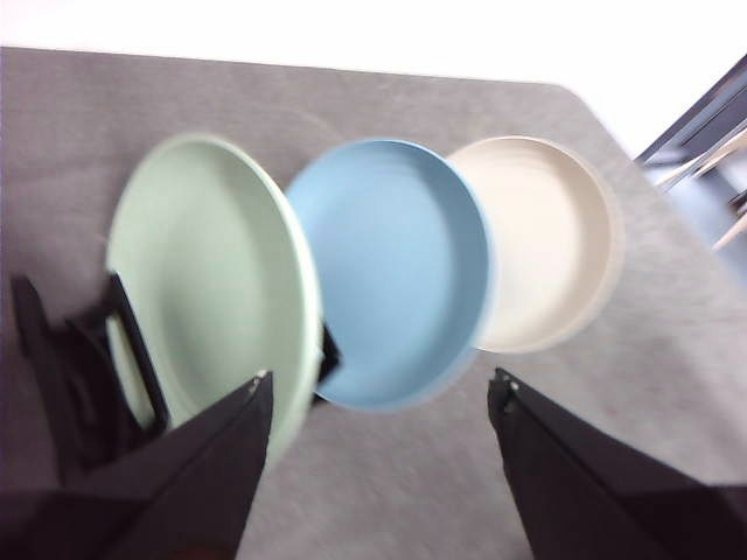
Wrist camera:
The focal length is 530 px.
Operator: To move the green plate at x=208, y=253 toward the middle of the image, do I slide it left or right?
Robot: right
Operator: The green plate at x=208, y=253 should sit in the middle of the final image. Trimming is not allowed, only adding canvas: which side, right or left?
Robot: left
